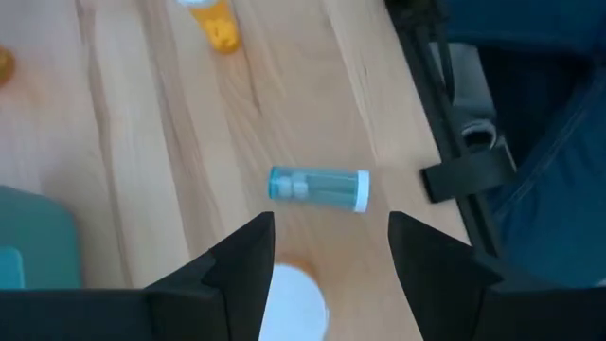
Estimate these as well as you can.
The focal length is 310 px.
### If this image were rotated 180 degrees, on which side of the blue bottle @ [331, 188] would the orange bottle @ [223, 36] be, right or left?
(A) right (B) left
(A)

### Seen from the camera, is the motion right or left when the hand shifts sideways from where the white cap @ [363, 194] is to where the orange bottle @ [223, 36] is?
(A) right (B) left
(B)

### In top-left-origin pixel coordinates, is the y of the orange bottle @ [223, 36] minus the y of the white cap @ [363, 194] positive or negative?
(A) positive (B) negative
(B)

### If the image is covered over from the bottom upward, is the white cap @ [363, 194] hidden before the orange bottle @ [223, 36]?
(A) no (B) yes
(B)

